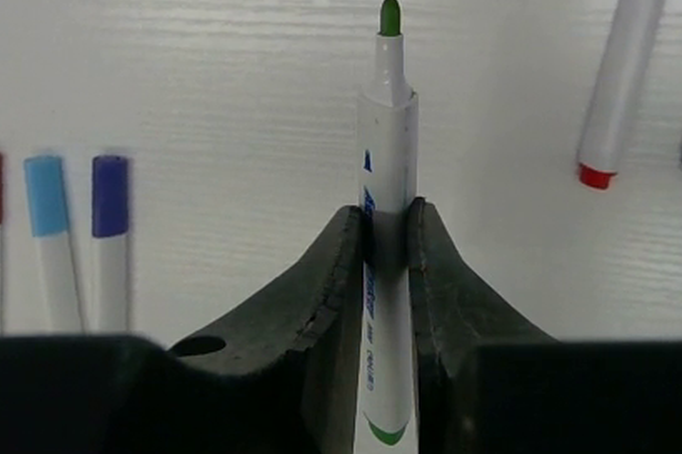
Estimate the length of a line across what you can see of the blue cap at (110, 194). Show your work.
True span ≈ 3.1 cm
Opposite edges: (110, 156), (110, 236)
Span in pixels = 236 - 156 = 80 px
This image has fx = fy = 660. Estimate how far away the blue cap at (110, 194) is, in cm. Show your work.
Depth = focal length * true span / span in pixels = 660 * 3.1 / 80 = 25.6 cm
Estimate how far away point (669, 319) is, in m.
0.223
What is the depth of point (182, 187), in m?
0.249
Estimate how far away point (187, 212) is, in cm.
25.0
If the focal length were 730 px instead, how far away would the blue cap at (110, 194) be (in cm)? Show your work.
Depth = focal length * true span / span in pixels = 730 * 3.1 / 80 = 28.3 cm
